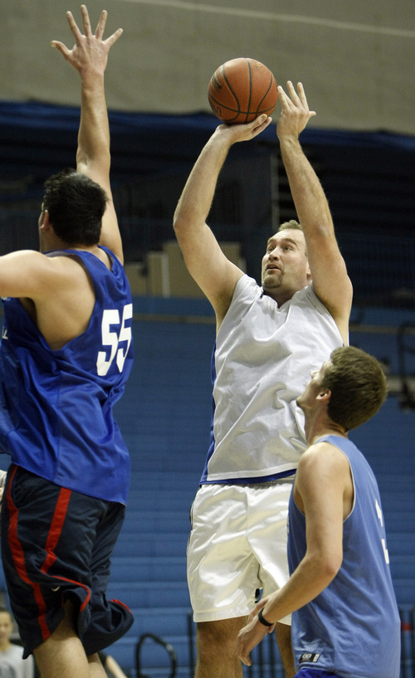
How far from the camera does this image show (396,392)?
29.8 metres

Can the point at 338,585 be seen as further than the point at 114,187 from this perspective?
No

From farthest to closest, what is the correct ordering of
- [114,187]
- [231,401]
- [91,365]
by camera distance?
[114,187] > [231,401] > [91,365]

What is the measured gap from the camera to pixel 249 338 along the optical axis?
780 centimetres

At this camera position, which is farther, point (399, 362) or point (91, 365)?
point (399, 362)

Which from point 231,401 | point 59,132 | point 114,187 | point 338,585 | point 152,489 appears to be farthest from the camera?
point 114,187

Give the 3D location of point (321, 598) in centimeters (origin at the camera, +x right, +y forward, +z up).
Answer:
(34, 532, -76)

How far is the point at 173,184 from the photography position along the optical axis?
33.3 metres

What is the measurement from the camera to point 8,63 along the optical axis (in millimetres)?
21297

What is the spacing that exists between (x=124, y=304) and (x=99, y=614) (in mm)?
1179

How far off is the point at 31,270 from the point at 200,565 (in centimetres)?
201

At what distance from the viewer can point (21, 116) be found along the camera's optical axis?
23047 mm

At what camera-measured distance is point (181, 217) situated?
26.4 feet

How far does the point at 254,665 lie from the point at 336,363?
39.0ft

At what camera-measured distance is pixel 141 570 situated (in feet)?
63.4

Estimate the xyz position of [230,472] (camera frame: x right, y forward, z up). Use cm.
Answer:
(10, 757, -56)

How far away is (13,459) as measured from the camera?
6.05 metres

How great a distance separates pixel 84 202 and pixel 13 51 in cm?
1530

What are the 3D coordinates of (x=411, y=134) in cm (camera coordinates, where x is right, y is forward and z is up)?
(279, 2478, 279)

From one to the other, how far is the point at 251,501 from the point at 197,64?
15889 millimetres

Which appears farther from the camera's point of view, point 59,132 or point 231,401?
point 59,132

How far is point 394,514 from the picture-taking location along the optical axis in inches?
920

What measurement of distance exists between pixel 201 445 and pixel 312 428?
20.2m
